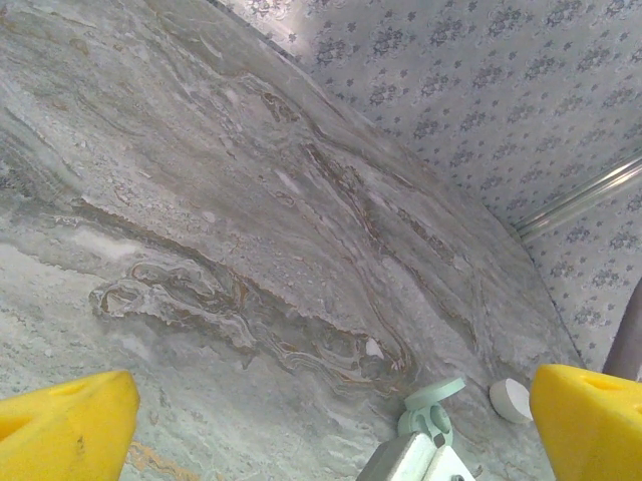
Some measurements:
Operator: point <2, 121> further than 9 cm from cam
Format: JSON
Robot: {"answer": true}
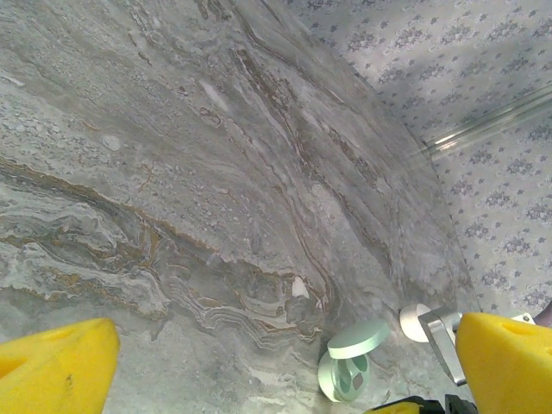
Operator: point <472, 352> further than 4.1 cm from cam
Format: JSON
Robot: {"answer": true}
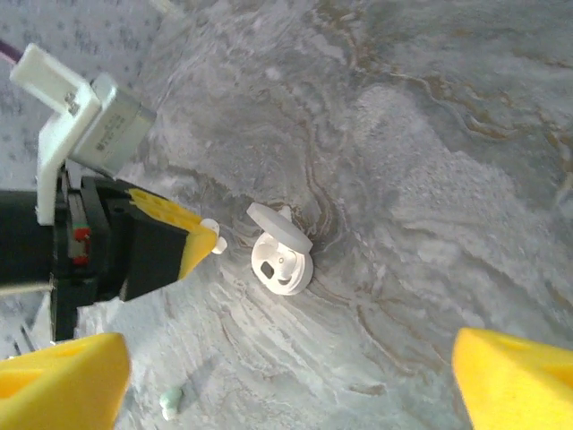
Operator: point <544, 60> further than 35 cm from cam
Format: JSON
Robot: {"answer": false}
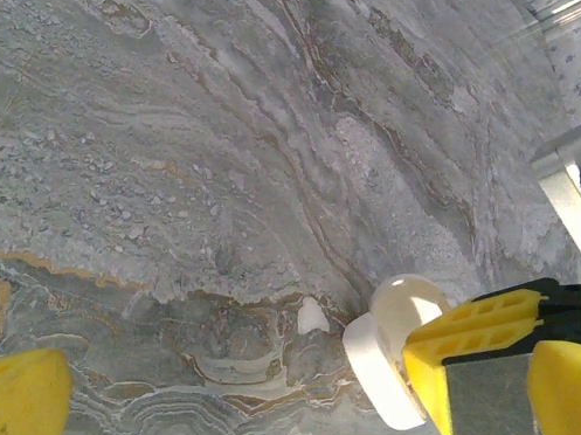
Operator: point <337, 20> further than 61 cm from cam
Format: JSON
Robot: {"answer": false}
